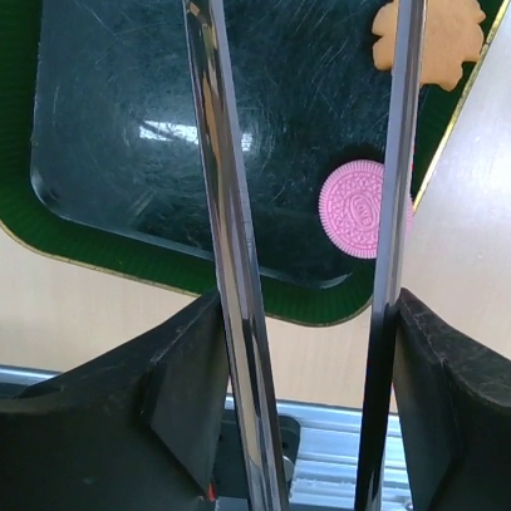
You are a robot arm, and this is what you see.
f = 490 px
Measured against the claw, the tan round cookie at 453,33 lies right.
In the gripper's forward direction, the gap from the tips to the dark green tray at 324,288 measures 5.9 centimetres.
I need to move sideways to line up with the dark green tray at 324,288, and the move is 0.3 centimetres right.
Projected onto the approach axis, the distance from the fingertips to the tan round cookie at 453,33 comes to 9.1 centimetres.
